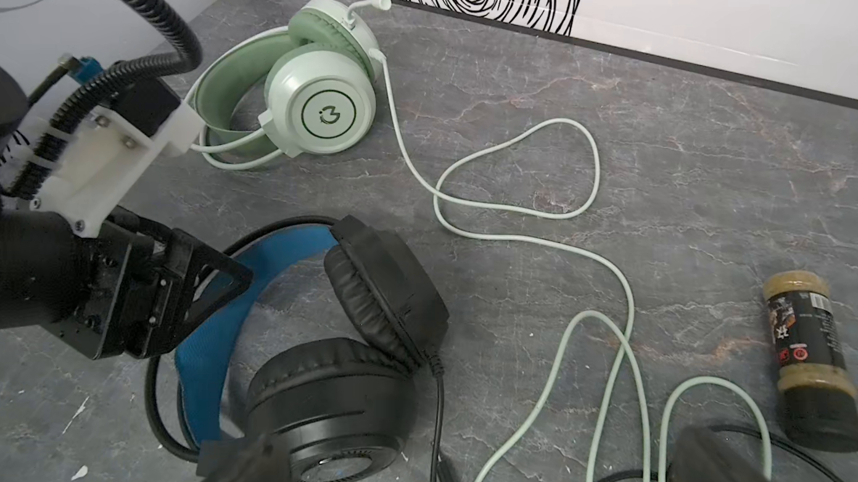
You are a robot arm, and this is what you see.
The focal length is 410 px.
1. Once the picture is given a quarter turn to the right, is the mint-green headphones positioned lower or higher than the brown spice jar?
higher
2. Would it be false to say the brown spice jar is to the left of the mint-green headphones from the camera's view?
yes
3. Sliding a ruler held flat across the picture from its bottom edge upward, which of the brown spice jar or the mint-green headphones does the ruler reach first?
the brown spice jar
